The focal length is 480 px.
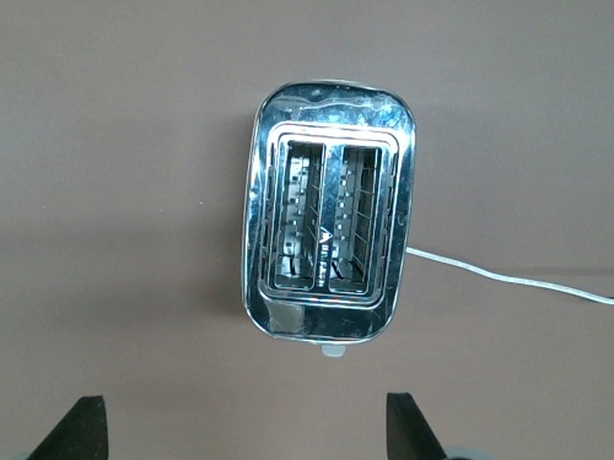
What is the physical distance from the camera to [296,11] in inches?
23.05

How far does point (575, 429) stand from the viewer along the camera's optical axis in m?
0.686

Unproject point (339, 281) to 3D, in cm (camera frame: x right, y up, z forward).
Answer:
(3.1, -5.0, 46.7)

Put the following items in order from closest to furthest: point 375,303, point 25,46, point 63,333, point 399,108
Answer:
point 399,108, point 375,303, point 25,46, point 63,333

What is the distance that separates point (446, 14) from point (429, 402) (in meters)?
0.514

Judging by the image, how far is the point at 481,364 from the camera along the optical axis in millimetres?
666

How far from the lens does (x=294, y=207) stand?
0.466 metres

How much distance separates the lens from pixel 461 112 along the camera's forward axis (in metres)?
0.615

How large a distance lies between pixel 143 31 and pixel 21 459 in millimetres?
616

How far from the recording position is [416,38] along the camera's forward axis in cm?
59.9

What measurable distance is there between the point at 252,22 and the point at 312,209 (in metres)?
0.277

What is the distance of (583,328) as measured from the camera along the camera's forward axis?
66.5 centimetres

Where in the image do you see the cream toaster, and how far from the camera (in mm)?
[330,228], 447 mm

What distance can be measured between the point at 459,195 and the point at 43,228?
548 millimetres

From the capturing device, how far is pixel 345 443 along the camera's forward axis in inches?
26.45

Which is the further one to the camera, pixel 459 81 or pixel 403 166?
pixel 459 81

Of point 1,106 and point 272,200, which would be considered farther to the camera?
point 1,106

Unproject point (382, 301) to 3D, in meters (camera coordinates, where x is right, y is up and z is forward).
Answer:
(0.072, -0.069, 0.465)
